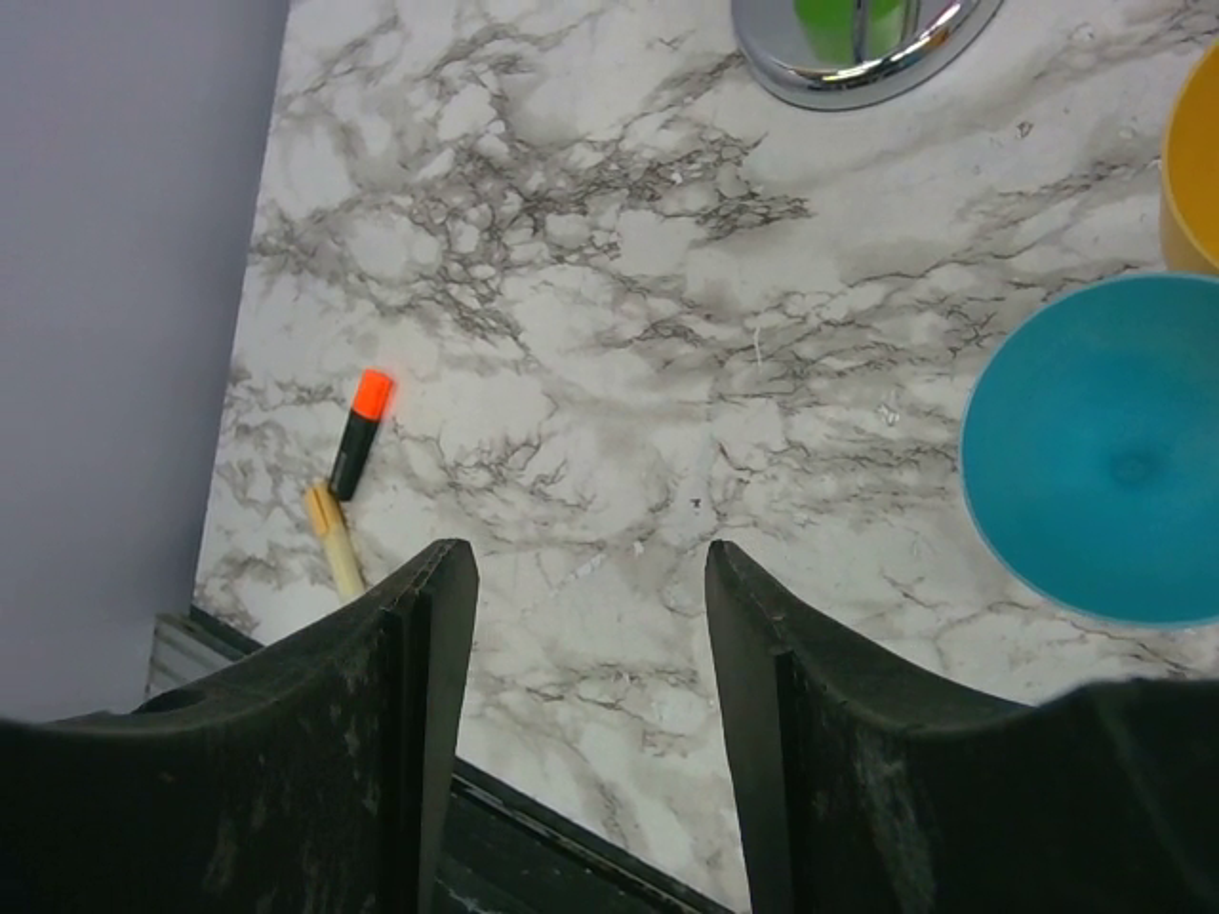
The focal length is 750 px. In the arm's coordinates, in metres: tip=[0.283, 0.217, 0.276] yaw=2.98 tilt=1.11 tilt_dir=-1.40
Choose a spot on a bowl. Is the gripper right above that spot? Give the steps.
Bowl: pixel (1191, 141)
Spot straight below the gripper: (901, 562)
Error right in the picture ~ 0.113 m
Error up in the picture ~ 0.100 m
Picture right, in the arm's axes = (cos(yaw), sin(yaw)) = (cos(2.98), sin(2.98)) = (-0.987, 0.161)
Picture up, in the arm's axes = (-sin(yaw), cos(yaw)) = (-0.161, -0.987)
Move = error right * picture right + error up * picture up = 0.113 * (-0.987, 0.161) + 0.100 * (-0.161, -0.987) = (-0.128, -0.081) m
New position = tip + move = (0.283, 0.217) + (-0.128, -0.081) = (0.155, 0.136) m
Distance to move = sqrt((-0.128)**2 + (-0.081)**2) = 0.151 m
Lined up (within 0.02 m)? 0.151 >= 0.02, so no
